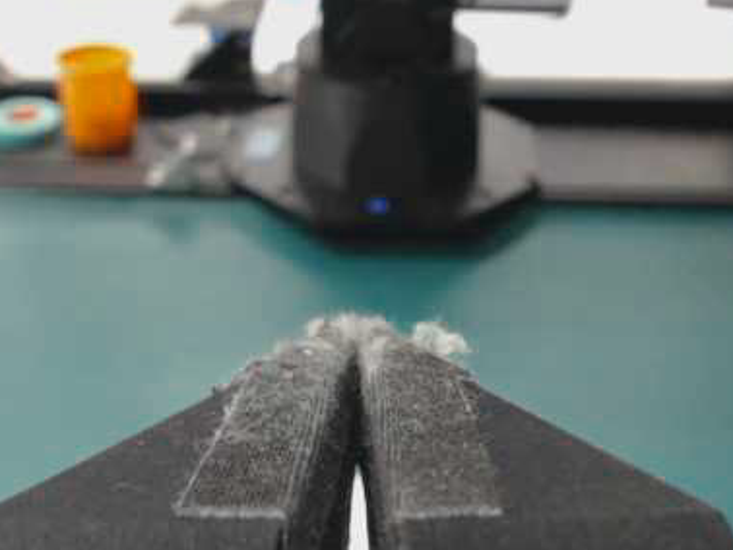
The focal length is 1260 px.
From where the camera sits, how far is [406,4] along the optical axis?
0.676 metres

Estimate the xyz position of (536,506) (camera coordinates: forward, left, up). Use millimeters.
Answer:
(88, -12, -16)

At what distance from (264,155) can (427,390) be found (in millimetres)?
672

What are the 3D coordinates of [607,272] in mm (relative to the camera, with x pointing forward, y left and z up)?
(717, -138, 2)

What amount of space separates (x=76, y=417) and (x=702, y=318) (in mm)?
332

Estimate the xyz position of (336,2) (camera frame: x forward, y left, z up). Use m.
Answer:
(0.682, 0.016, 0.146)

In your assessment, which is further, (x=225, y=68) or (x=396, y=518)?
(x=225, y=68)

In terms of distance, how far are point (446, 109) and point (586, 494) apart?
637 millimetres

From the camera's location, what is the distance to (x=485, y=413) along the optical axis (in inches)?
4.46

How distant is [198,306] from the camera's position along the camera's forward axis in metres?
0.672

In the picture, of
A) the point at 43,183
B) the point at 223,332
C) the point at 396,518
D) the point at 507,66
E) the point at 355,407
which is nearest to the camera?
the point at 396,518

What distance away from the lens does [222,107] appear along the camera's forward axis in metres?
0.880

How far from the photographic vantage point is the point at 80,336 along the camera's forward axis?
64.3 centimetres

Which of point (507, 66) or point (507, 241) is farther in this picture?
point (507, 66)

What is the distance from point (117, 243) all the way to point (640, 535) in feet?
2.197

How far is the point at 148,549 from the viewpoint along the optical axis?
3.21 inches

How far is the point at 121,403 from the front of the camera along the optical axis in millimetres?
593

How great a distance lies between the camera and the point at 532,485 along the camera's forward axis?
9.3cm

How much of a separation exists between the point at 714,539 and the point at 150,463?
0.044 metres

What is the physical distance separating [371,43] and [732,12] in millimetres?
553

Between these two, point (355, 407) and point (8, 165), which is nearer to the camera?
point (355, 407)

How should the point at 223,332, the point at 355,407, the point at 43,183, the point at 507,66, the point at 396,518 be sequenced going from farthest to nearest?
the point at 507,66 → the point at 43,183 → the point at 223,332 → the point at 355,407 → the point at 396,518

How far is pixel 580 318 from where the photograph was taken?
2.207 ft
